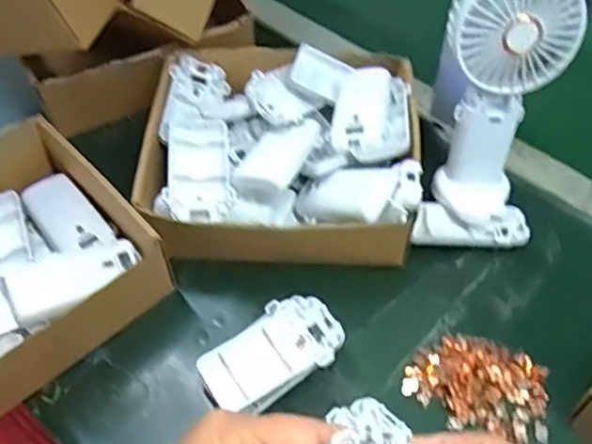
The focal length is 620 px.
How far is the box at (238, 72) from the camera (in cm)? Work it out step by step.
Endpoints: (138, 158), (420, 158)
True size ≈ 23.3 cm
Size in the image = 420 - 138 = 282 px
Depth = focal length · true size / size in the image = 620 · 23.3 / 282 = 51.2 cm
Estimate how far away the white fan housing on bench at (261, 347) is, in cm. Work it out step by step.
Endpoints: (207, 396), (329, 311)
True size ≈ 10.3 cm
Size in the image = √((329 - 207)² + (396 - 311)²) = 149 px
Depth = focal length · true size / size in the image = 620 · 10.3 / 149 = 42.9 cm
